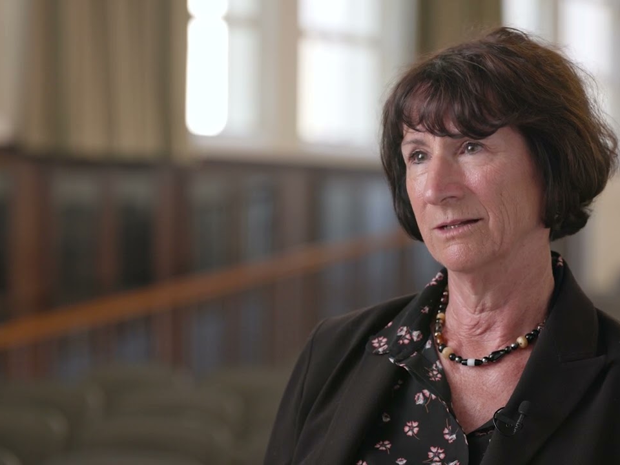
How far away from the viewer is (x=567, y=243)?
9.05 meters

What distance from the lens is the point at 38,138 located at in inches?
232

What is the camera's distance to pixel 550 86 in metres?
1.29

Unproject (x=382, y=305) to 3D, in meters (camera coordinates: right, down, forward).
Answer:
(0.12, 0.12, 1.54)

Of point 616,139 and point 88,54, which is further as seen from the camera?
point 88,54

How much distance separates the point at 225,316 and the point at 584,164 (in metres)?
5.48

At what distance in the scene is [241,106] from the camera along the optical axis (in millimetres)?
7224

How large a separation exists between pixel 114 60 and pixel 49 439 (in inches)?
143

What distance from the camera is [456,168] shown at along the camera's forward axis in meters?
1.32

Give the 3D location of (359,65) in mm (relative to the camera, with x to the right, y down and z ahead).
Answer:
(420, -1419, 7909)

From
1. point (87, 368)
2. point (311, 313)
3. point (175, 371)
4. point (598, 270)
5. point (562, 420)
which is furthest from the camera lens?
point (598, 270)

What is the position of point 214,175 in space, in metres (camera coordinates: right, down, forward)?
(-0.70, -0.42, 6.85)

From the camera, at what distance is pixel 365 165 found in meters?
7.68

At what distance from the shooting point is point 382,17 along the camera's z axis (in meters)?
8.03

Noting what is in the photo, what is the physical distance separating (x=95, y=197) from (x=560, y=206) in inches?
209

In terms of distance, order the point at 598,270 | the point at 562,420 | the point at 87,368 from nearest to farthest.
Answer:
the point at 562,420, the point at 87,368, the point at 598,270

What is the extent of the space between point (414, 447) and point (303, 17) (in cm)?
657

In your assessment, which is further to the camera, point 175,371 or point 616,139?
point 175,371

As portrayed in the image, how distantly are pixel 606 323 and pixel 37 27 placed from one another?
17.5 ft

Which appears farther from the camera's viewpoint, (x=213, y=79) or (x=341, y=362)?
(x=213, y=79)

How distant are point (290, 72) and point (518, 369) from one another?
6164mm

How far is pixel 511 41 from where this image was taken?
1.34m

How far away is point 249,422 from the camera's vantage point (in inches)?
142
